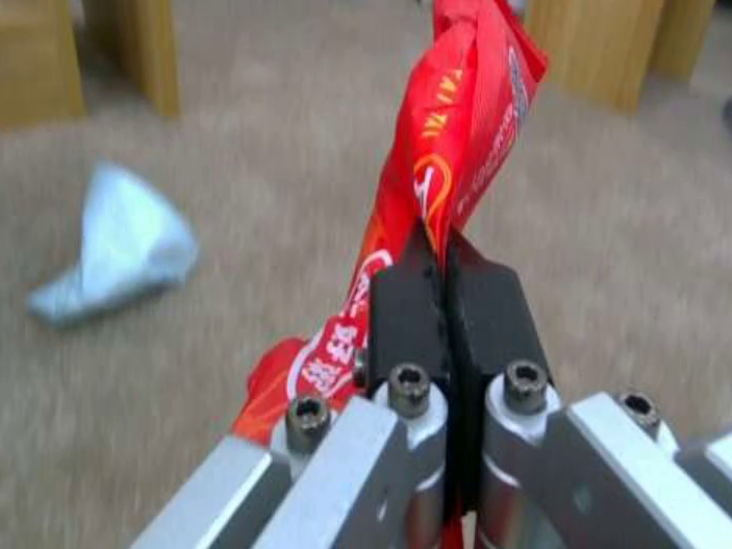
Prompt: Based on this photo, what's the distance between the spot at pixel x=369, y=503 and the spot at pixel x=422, y=444? I need it in cm. A rough figure will do. Digits only.
Response: 2

Prompt: Based on this photo, what's the distance between the spot at pixel x=400, y=56 and the spot at pixel x=284, y=207? I need it in cm. A rough figure will do. Digits only.
Response: 52

Prompt: Based on this photo, what's the distance between the spot at pixel x=207, y=55 and the spot at pixel x=653, y=107? I need it in cm. A rough figure will do. Digits only.
Response: 76

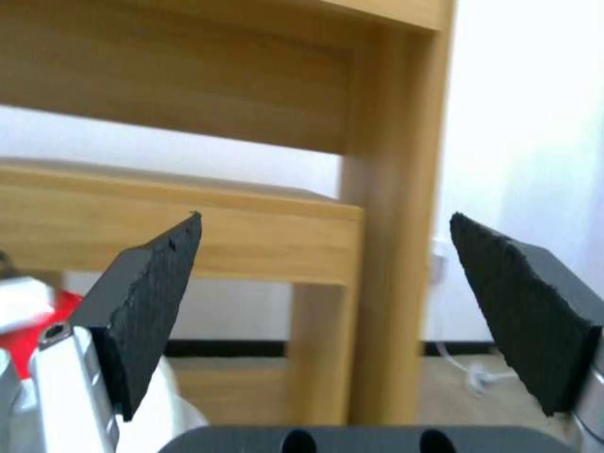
Prompt: Based on this photo, what's the distance between the spot at pixel x=508, y=29 and the spot at pixel x=572, y=366? I need it in cm. A rough figure will do. Digits only.
Response: 144

Prompt: Based on this photo, what's the distance between the spot at pixel x=560, y=85 and the spot at pixel x=271, y=306? I need it in cm. A rough figure will do. Digits only.
Response: 135

Prompt: Based on this photo, what's the distance between the spot at pixel x=456, y=199 and the spot at pixel x=538, y=234? I need it in cm. A rough figure will do. Digits only.
Response: 43

